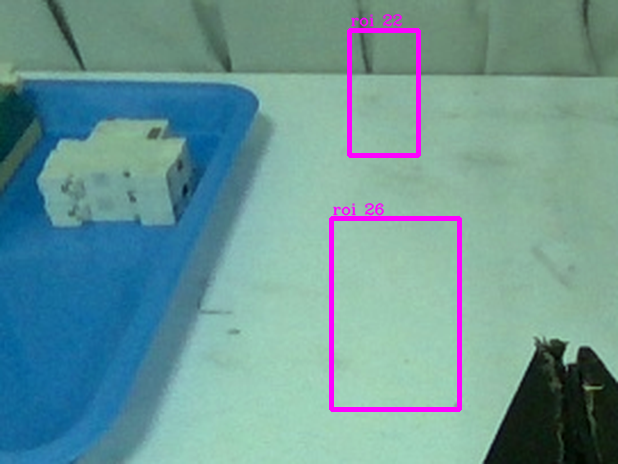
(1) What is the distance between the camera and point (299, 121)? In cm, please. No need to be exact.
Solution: roughly 65 cm
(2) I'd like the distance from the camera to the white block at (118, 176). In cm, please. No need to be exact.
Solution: roughly 55 cm
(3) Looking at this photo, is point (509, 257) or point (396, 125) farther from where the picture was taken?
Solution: point (396, 125)
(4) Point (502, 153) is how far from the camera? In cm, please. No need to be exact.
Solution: roughly 60 cm
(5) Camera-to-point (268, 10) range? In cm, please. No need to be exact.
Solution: roughly 66 cm
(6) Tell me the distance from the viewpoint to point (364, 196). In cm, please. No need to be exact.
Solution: roughly 57 cm
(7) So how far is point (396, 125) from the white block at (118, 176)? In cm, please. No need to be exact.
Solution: roughly 19 cm
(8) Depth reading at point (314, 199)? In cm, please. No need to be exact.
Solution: roughly 57 cm
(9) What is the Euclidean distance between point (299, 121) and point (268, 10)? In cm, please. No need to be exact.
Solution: roughly 9 cm
